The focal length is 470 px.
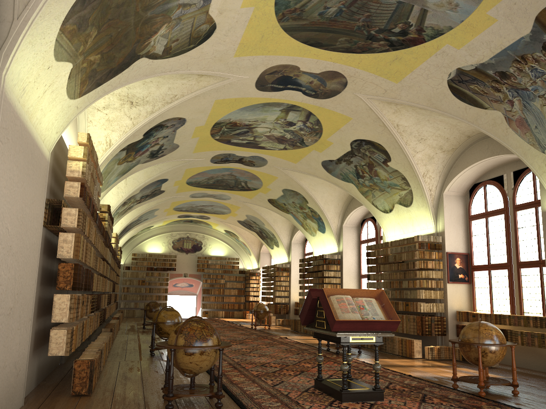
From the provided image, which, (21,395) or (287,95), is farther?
(287,95)

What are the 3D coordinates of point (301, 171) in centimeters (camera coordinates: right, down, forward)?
(121, -180, 2009)

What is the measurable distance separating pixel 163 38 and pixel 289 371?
7.89 meters

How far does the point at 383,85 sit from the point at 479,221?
590 cm

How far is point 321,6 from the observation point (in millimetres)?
9304

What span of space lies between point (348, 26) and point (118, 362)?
32.8 ft

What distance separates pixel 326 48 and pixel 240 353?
9273 mm

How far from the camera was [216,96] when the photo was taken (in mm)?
12982

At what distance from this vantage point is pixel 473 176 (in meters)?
15.1

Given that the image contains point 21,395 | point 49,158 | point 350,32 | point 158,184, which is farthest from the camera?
point 158,184

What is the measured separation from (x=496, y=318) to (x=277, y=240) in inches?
739

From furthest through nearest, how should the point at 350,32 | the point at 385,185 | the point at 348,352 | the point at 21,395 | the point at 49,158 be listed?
1. the point at 385,185
2. the point at 350,32
3. the point at 348,352
4. the point at 49,158
5. the point at 21,395

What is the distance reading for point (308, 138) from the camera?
16.7 metres

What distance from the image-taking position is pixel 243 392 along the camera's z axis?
28.9 feet

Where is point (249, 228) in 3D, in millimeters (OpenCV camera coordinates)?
(-1683, 1012, 33537)

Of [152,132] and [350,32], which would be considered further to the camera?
[152,132]

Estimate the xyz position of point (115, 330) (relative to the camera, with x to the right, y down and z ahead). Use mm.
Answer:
(-6176, 4573, 18532)

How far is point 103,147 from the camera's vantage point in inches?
499

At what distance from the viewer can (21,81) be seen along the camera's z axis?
5860mm

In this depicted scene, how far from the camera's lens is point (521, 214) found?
1348cm

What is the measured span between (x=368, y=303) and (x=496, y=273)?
755 cm

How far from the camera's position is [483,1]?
8.74 m

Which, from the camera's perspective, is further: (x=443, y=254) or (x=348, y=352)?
(x=443, y=254)
